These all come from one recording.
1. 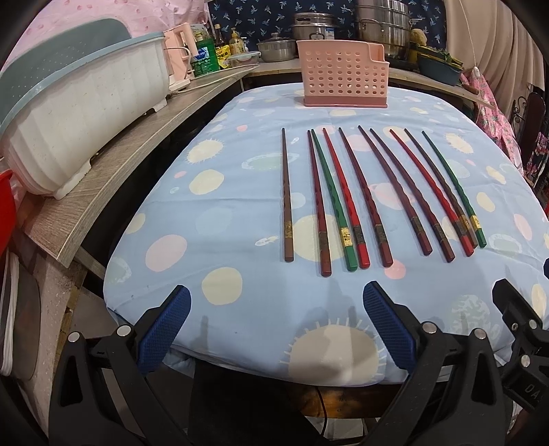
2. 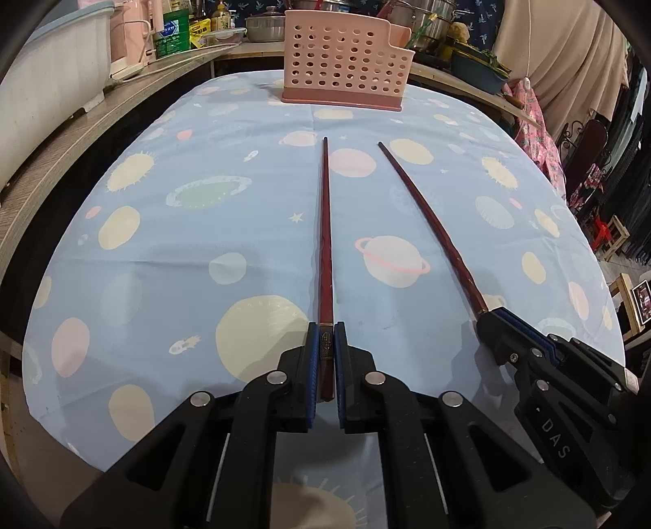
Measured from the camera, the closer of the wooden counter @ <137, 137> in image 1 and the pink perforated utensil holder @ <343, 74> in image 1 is the wooden counter.
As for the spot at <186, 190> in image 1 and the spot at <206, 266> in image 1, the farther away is the spot at <186, 190> in image 1.
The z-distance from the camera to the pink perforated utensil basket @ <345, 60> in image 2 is 25.3 centimeters.
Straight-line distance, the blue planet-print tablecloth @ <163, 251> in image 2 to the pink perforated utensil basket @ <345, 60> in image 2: 31.7 centimeters.
